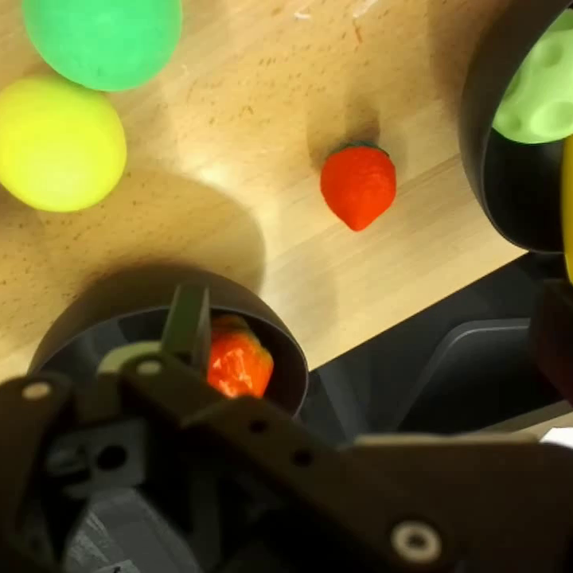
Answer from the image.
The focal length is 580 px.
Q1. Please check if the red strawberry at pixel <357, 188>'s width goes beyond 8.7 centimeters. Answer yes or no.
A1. No

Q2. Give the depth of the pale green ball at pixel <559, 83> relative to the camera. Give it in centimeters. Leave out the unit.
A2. 27.2

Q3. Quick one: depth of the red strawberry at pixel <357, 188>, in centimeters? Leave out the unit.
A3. 31.6

